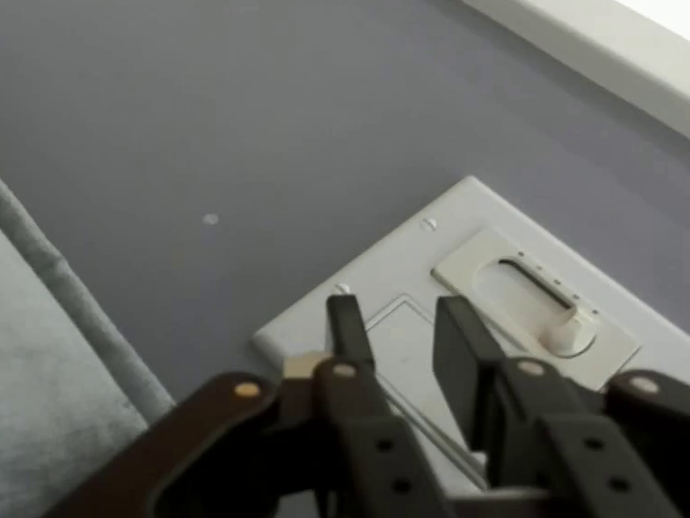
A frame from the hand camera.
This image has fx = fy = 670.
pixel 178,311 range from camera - 228 millimetres
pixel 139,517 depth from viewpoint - 87 millimetres
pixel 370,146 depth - 281 millimetres
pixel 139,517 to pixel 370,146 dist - 214 millimetres
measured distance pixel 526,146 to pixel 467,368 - 167 millimetres
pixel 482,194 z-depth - 266 millimetres
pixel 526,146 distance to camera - 288 millimetres
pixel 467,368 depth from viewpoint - 144 millimetres
